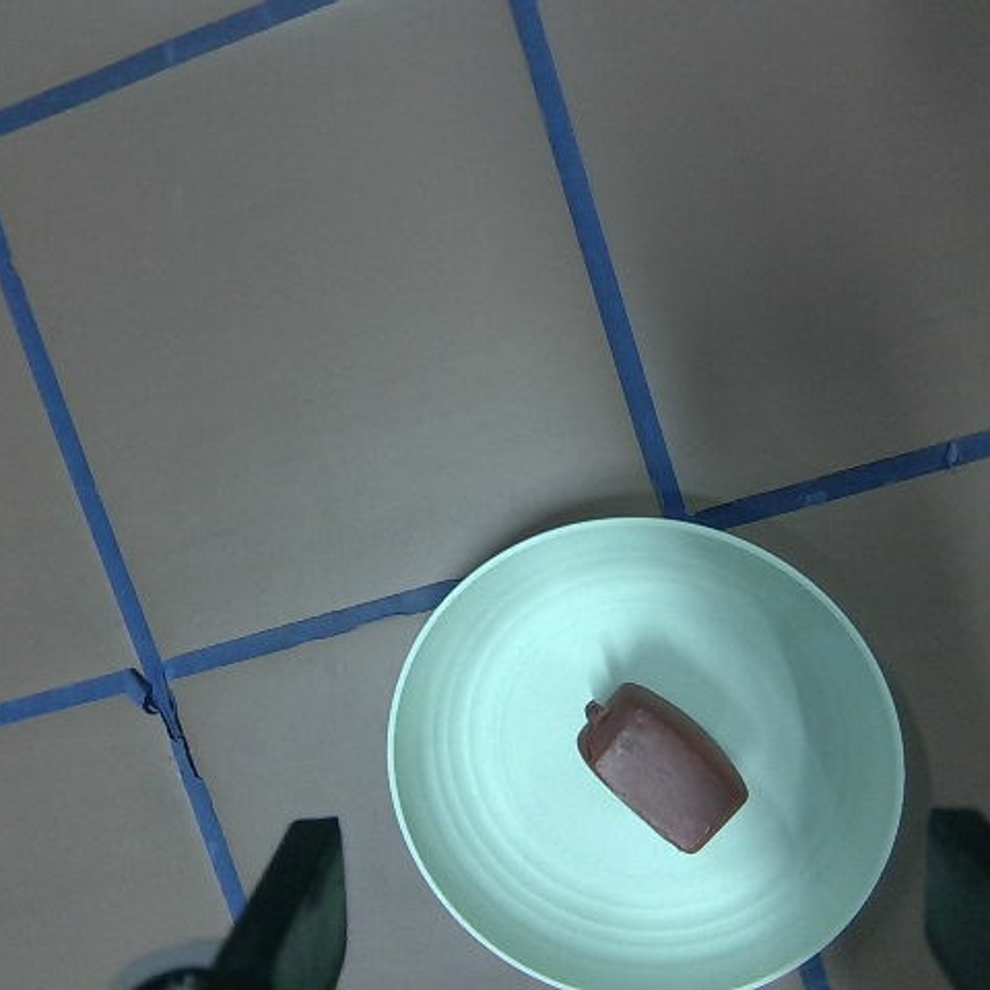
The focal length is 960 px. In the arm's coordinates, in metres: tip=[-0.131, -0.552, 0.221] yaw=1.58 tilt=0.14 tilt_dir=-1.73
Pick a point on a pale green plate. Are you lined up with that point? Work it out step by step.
Pale green plate: pixel (683, 609)
Going straight down, the gripper lands at: (665, 592)
Gap right in the picture ~ 0.007 m
Gap up in the picture ~ -0.007 m
Picture right, in the arm's axes = (cos(yaw), sin(yaw)) = (cos(1.58), sin(1.58)) = (-0.009, 1.000)
Picture up, in the arm's axes = (-sin(yaw), cos(yaw)) = (-1.000, -0.009)
Move = gap right * picture right + gap up * picture up = 0.007 * (-0.009, 1.000) + (-0.007) * (-1.000, -0.009) = (0.007, 0.007) m
Target = tip + move = (-0.131, -0.552) + (0.007, 0.007) = (-0.124, -0.545) m
Distance to move = sqrt(0.007**2 + 0.007**2) = 0.010 m
Lined up (within 0.02 m)? 0.010 < 0.02, so yes
